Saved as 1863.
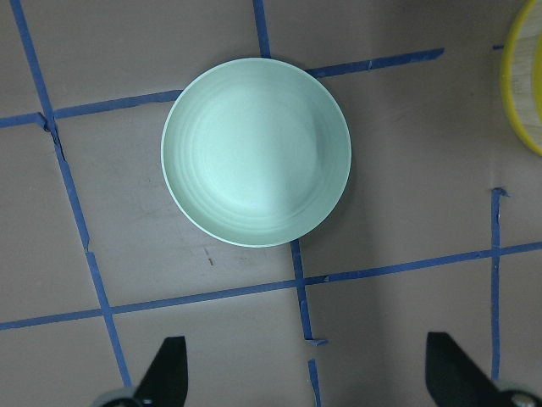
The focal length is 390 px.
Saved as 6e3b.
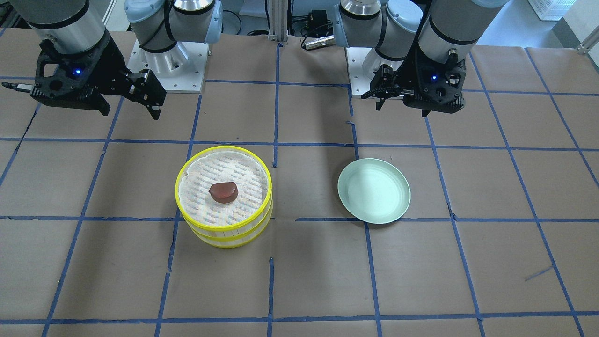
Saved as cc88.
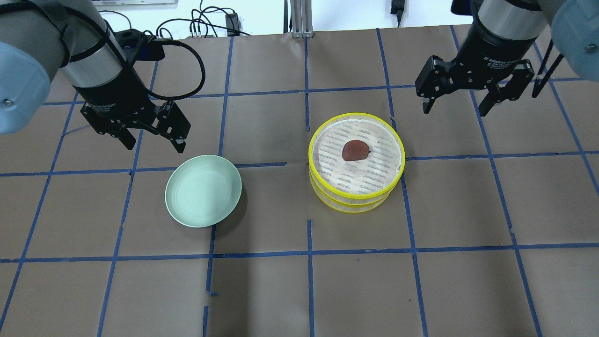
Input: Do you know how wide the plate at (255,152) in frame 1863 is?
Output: 200 mm
